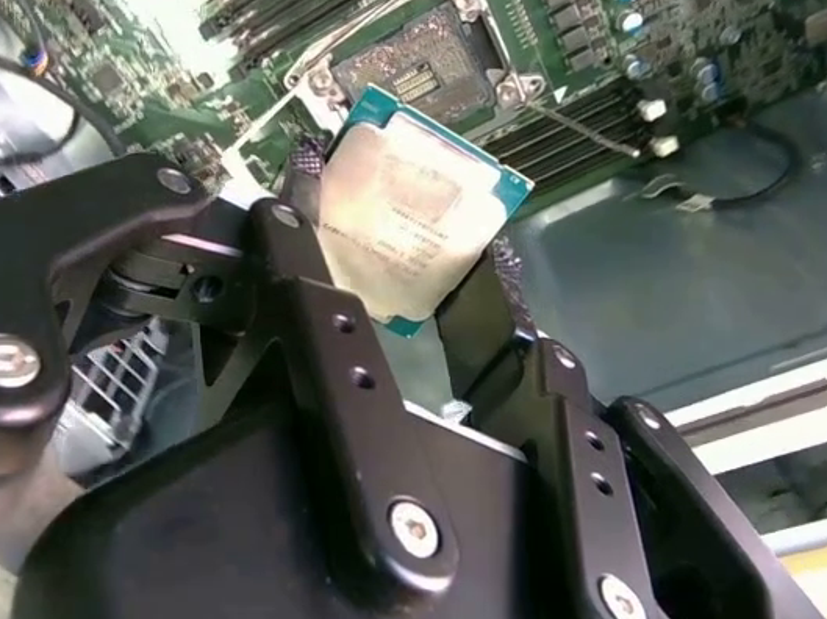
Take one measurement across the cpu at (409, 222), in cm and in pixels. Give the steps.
Physical span: about 4.3 cm
Endpoints: (323, 169), (475, 263)
Span in the image = sqrt((475 - 323)^2 + (263 - 169)^2) = 179 px
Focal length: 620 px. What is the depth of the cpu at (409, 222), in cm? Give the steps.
Depth = focal length * physical span / span in the image = 620 * 4.3 / 179 = 14.9 cm
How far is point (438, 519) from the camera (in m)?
0.07
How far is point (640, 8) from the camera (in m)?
0.26
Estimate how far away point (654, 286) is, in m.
0.25
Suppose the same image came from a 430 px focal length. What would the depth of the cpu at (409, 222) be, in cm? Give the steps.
Depth = focal length * physical span / span in the image = 430 * 4.3 / 179 = 10.3 cm
